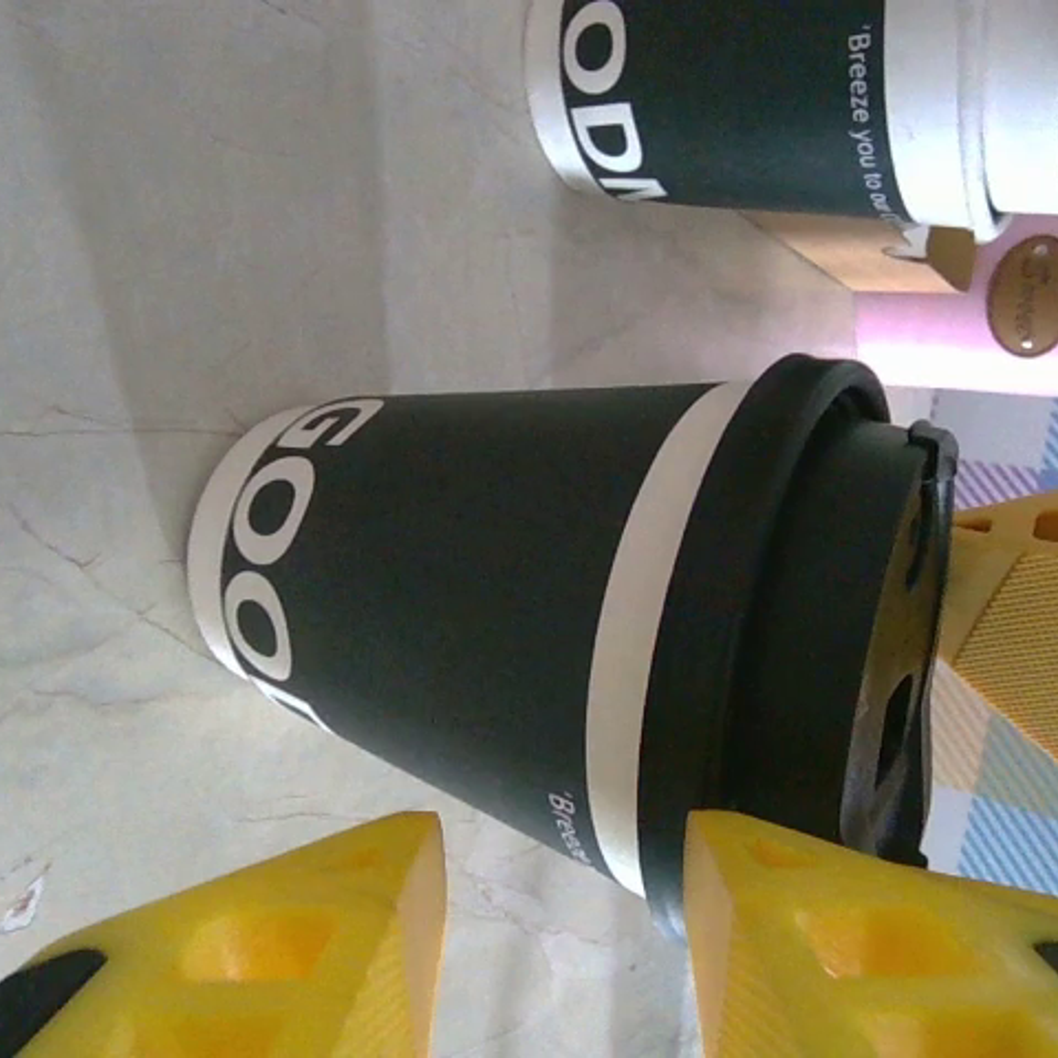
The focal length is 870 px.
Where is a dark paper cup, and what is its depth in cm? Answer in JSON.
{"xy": [609, 611], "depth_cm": 10.3}
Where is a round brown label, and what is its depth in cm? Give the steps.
Position in the image: (1032, 303)
Edge pixels: (1033, 239), (1033, 355)
Size in pixels = 355 − 239 = 116 px
Physical size ≈ 5.6 cm
Distance from the camera = focal length × physical size / size in pixels = 870 × 5.6 / 116 = 42.0 cm
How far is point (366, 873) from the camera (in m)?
0.075
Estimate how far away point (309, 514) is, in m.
0.141
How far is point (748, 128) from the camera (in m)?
0.191
